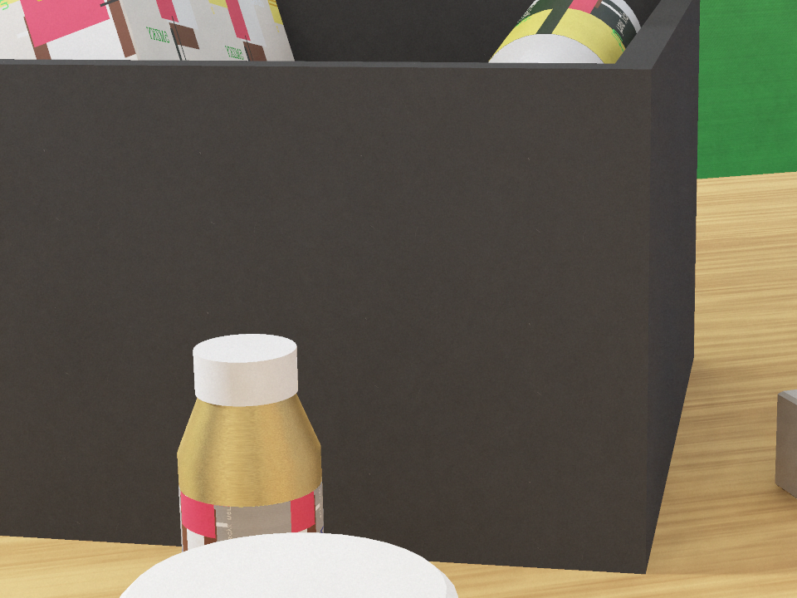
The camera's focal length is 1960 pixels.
1. Depth difference? pixel (501, 557) vs. the bottle at pixel (247, 445). Report lengths in millimeters. Digits only.
110
2. the depth at pixel (57, 207), in millimeters? Digits only.
669
3. How far is pixel (772, 22) from me, looking through this camera, in millimeters? Digits only.
4058
4. does the camera sit more than 320 millimetres from pixel (408, 197)
(Y/N)
Y
5. Checking: how far is pixel (195, 174) from my camera right now, in millimeters? Digits only.
656
6. Checking: how far is pixel (416, 525) from my camera right now, in millimeters? Digits only.
671
